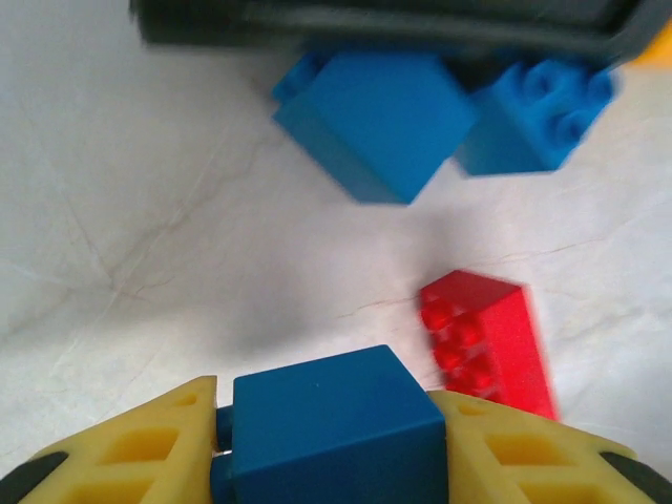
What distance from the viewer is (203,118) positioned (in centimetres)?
11.3

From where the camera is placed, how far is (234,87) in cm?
11.5

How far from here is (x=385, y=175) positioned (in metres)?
0.10

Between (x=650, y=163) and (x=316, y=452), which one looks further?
(x=650, y=163)

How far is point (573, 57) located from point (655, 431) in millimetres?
207

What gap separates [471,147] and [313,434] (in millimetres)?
100

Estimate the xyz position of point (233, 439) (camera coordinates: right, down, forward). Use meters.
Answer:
(-0.016, 0.031, 0.068)

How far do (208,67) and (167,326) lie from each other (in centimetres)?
7.3

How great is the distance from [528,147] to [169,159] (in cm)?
9.8

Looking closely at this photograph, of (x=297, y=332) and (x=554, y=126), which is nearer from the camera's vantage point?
(x=554, y=126)

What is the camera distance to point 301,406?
77 mm

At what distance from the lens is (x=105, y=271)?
110 mm

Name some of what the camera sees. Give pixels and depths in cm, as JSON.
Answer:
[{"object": "black container", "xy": [368, 22], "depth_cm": 7.8}, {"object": "blue lego", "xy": [333, 431], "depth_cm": 7.1}, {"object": "red lego", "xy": [488, 341], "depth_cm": 12.0}]

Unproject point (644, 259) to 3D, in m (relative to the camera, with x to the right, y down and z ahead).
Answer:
(0.146, 0.003, 0.189)

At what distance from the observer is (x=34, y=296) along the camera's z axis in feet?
0.34

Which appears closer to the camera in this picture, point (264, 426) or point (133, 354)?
point (264, 426)

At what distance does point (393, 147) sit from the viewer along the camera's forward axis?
0.10 m

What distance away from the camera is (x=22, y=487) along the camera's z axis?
0.180 feet
